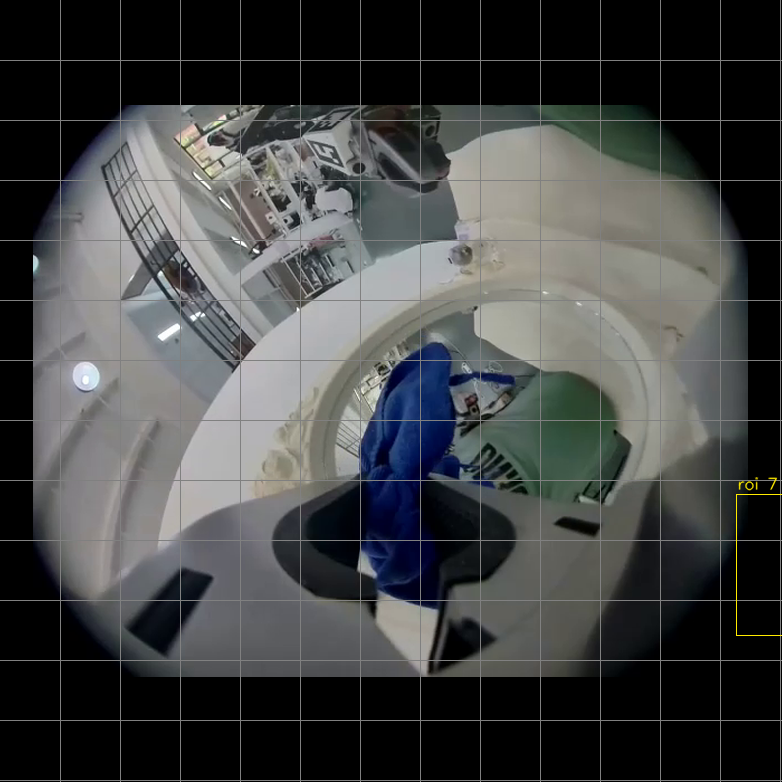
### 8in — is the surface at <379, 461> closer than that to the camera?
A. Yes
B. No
A. Yes

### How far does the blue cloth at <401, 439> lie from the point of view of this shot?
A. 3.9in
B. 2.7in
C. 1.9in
A. 3.9in

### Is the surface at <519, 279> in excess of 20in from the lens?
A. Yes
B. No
B. No

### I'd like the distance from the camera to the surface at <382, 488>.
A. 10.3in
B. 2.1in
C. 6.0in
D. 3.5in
D. 3.5in

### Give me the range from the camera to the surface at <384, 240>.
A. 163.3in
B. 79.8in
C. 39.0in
B. 79.8in

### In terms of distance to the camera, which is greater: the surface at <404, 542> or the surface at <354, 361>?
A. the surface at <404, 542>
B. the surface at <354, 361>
B. the surface at <354, 361>

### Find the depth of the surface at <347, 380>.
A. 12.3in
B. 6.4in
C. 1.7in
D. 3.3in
A. 12.3in

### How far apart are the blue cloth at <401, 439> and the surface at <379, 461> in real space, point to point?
0.8in

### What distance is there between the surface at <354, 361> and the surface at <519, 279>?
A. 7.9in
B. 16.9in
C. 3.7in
B. 16.9in

